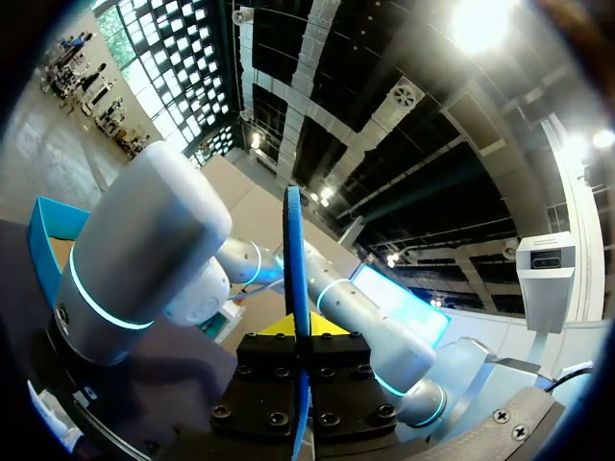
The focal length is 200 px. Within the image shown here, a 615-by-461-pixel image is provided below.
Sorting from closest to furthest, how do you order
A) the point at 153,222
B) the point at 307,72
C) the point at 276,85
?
1. the point at 153,222
2. the point at 307,72
3. the point at 276,85

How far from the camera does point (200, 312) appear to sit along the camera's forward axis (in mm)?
204

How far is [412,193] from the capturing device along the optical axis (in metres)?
5.825

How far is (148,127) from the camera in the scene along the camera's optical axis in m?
5.117

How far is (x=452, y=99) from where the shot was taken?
296.6cm

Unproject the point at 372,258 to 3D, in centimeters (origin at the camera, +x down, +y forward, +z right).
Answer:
(117.6, 970.9, 330.6)

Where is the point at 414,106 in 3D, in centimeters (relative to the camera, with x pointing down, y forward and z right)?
(-321.7, 377.3, 270.8)

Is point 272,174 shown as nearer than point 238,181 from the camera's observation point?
No

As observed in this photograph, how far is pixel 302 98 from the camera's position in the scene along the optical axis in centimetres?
560.8

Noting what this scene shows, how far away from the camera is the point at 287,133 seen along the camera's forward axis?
7.633m

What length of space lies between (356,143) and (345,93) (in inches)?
66.76

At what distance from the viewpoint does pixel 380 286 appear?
1.747 meters

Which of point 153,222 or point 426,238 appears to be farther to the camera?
point 426,238

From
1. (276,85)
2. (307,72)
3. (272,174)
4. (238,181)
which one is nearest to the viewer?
(238,181)

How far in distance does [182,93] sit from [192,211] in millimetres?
9205

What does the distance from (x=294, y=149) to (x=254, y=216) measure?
22.669 feet

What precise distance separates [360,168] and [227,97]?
7086mm

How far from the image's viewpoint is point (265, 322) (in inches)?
75.26

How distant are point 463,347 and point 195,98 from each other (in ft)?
32.421

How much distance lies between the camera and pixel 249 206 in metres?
2.289

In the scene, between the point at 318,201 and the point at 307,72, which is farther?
the point at 318,201

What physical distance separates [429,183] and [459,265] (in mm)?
3788

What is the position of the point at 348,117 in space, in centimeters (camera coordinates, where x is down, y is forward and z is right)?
(-361.4, 540.8, 130.4)
